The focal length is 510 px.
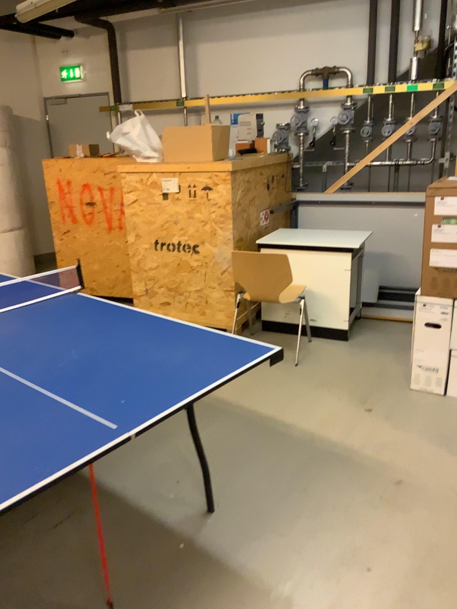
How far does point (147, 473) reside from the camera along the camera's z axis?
245cm

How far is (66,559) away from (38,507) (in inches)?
14.6

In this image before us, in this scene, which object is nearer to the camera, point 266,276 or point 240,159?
point 266,276

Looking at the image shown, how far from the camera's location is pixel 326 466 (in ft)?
8.05

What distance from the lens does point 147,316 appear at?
236 cm

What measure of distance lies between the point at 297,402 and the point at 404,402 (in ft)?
2.06

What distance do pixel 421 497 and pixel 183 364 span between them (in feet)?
4.07

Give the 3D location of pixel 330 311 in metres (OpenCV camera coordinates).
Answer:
(0.79, 0.11, 3.88)

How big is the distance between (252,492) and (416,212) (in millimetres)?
3292

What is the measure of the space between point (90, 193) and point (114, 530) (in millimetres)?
3486

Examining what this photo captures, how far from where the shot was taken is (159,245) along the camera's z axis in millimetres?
4109

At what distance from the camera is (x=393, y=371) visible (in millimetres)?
3406

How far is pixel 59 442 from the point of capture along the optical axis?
4.54ft

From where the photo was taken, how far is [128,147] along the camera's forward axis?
391cm

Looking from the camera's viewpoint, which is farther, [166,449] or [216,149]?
[216,149]

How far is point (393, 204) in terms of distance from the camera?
15.5 ft

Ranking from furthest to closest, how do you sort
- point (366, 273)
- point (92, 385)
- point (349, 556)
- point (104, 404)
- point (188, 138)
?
1. point (366, 273)
2. point (188, 138)
3. point (349, 556)
4. point (92, 385)
5. point (104, 404)

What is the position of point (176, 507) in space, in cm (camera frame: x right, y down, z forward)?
(-22, 91, 221)

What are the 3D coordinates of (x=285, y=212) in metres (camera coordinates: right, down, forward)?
(0.54, -0.80, 4.67)

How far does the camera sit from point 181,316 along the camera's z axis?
13.9ft

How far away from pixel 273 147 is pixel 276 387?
249 centimetres

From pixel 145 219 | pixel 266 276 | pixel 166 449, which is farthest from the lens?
pixel 145 219

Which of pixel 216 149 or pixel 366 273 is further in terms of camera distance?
pixel 366 273
